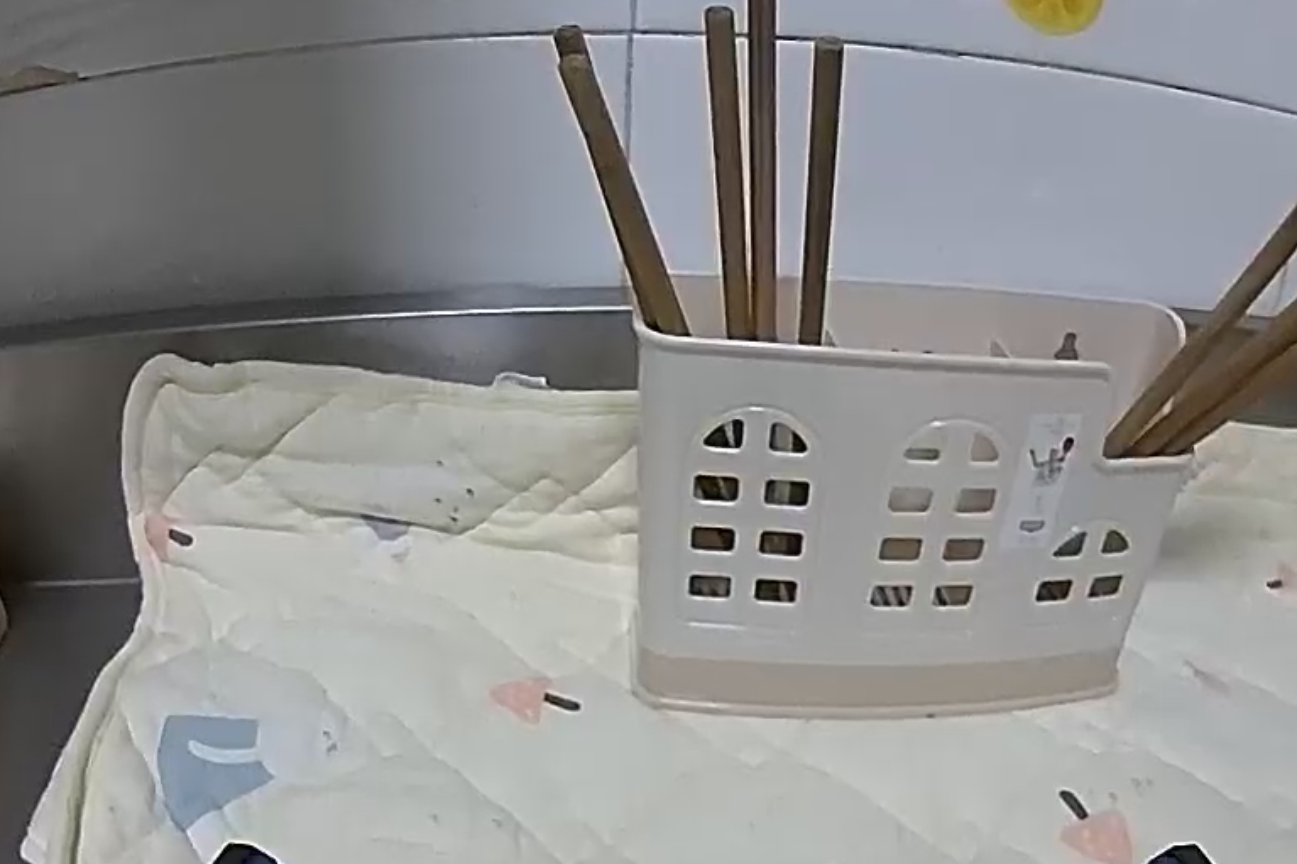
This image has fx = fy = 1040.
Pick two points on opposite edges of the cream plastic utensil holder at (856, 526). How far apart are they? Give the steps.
Actual span ≈ 15.5 cm
Edges: (911, 714), (916, 290)
Apparent span = √((916 − 911)² + (714 − 290)²) = 424 px
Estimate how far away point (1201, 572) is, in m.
0.467
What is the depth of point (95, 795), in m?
0.291
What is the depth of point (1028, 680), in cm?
38.2
